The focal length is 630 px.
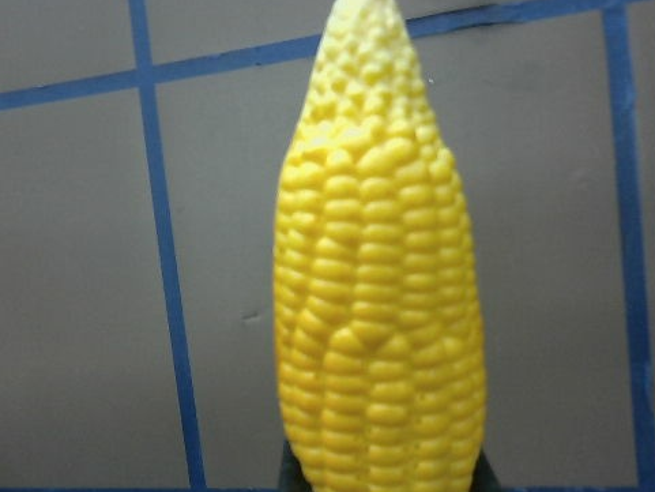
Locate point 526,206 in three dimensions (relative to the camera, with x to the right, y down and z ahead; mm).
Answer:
(96, -19, 302)

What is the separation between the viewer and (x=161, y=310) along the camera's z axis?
0.35 metres

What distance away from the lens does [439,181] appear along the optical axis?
0.360 ft

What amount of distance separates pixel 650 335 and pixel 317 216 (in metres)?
0.24

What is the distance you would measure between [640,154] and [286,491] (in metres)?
0.24

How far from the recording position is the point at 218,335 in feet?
1.14

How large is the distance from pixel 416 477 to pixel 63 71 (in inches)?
12.73

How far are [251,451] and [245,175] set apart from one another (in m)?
0.15

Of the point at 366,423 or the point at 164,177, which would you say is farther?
the point at 164,177

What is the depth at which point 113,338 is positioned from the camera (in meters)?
0.36

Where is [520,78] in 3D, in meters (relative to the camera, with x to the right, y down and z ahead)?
(0.091, -0.079, 0.297)

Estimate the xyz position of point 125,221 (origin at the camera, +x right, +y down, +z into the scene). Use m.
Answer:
(-0.113, -0.014, 0.355)

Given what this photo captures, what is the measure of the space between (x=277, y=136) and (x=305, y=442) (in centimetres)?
22.8

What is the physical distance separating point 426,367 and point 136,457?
304 mm

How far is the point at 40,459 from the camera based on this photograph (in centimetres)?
38.4

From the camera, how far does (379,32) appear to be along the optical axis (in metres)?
0.11

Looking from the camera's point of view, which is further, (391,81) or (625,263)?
(625,263)

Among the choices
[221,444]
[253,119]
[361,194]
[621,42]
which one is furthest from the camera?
[221,444]

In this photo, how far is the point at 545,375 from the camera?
1.008ft

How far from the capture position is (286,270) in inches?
4.59

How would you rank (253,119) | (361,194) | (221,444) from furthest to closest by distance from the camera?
1. (221,444)
2. (253,119)
3. (361,194)

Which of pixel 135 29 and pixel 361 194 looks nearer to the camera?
pixel 361 194

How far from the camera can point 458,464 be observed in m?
0.12
